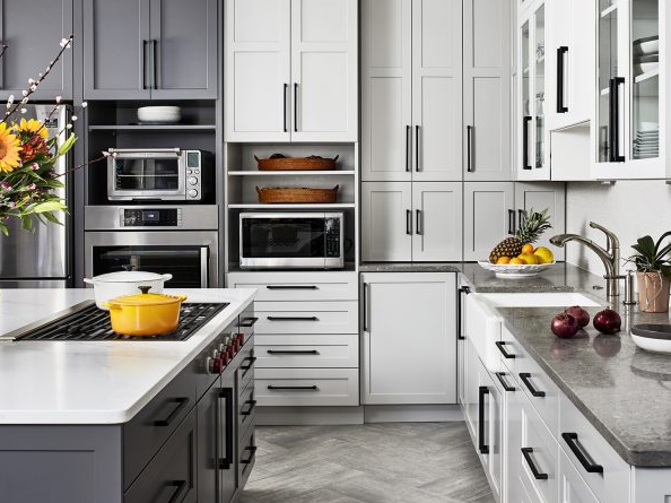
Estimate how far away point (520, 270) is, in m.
3.859
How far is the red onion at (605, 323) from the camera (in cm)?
237.1
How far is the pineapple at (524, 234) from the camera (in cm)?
417.6
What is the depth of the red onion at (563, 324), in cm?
229.7
